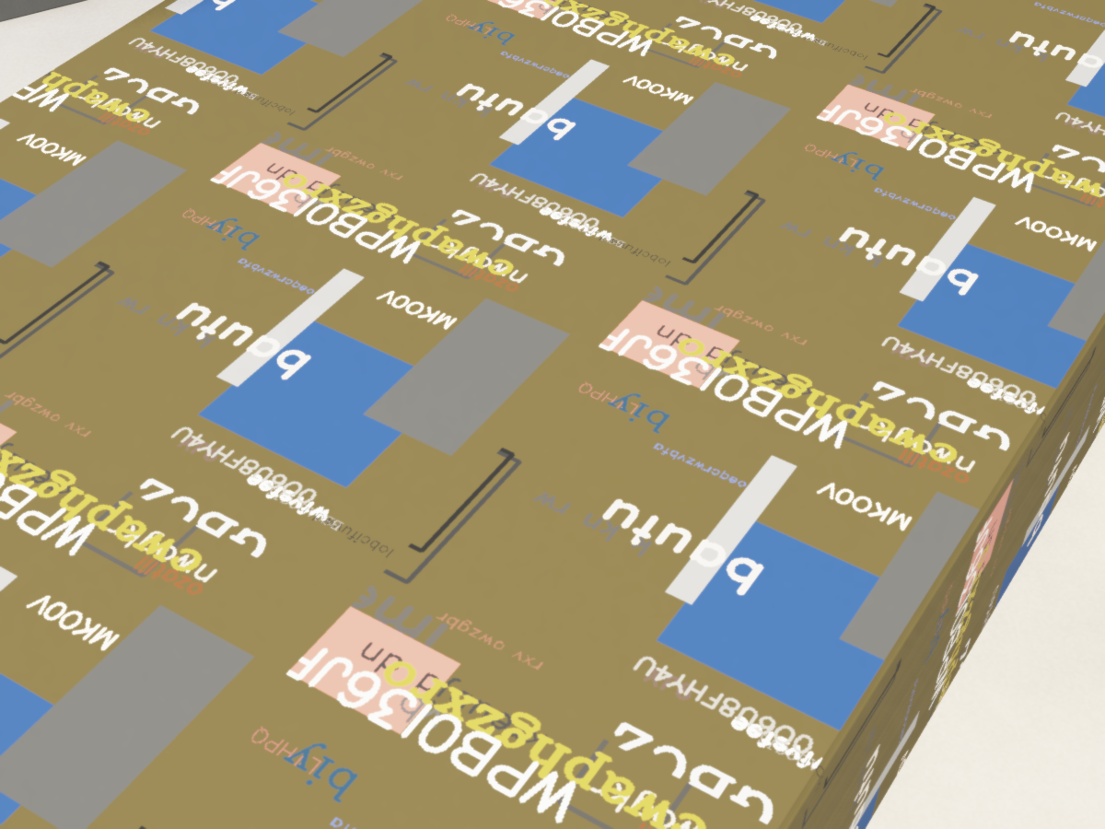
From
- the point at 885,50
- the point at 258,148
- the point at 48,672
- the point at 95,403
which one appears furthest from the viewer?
the point at 885,50

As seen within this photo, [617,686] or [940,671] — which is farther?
[940,671]

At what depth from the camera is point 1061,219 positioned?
301mm

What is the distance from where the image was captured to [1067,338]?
278 mm

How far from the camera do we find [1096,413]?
320 mm

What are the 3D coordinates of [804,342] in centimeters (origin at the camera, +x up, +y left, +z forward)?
(1.1, -3.9, 27.5)

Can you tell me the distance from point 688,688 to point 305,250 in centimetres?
10.5

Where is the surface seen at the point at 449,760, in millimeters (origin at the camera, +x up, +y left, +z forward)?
(-42, 12, 215)

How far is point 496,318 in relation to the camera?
0.276 metres

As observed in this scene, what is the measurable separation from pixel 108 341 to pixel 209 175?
0.044m

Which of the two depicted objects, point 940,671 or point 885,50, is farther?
point 885,50

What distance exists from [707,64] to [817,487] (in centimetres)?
11.1

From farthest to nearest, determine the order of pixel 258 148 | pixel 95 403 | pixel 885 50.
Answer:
pixel 885 50
pixel 258 148
pixel 95 403

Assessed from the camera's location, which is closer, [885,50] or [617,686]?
[617,686]

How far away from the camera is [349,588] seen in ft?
0.770

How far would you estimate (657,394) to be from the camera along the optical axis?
0.265 metres

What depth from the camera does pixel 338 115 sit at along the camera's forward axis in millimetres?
316

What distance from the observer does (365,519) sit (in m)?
0.244

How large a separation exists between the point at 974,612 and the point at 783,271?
62 mm

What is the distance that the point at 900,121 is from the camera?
0.321 meters

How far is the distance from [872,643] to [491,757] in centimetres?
5.3

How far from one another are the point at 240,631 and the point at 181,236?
0.279 feet

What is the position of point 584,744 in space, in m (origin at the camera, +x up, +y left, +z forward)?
(-0.040, -0.004, 0.217)
